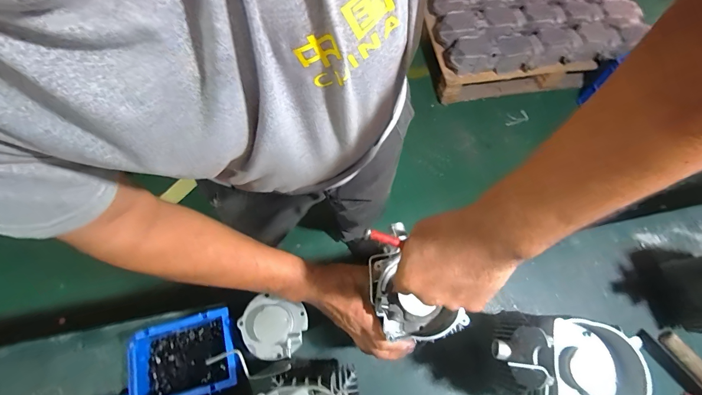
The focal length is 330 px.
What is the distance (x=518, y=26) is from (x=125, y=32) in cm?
181.2

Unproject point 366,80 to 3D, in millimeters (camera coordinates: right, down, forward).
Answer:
(11, -80, 227)

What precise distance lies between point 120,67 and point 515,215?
0.254 meters

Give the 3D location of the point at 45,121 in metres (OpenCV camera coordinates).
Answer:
(-0.162, -0.040, 0.175)

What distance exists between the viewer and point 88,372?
1.859ft

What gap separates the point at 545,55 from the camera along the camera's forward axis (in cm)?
152.1

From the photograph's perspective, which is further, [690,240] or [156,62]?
[690,240]

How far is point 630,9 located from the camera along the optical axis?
63.74 inches

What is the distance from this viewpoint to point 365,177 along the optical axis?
684 millimetres

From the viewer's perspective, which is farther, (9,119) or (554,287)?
(554,287)

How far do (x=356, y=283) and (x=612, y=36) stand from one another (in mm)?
1866

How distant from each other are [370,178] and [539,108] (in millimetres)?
1377

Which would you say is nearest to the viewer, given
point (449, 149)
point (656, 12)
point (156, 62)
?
point (156, 62)

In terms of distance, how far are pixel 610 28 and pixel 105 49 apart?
2.132 m

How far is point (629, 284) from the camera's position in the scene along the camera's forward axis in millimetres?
637

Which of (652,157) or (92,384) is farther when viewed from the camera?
(92,384)

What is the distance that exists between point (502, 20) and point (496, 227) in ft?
5.560

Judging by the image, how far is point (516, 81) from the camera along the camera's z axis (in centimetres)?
168.3

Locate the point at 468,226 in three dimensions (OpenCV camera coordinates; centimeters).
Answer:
(9.7, 2.4, 27.3)

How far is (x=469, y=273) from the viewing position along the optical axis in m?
0.285

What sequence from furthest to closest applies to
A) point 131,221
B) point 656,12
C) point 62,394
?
point 656,12, point 62,394, point 131,221

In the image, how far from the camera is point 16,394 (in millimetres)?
547

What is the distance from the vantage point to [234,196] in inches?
22.81
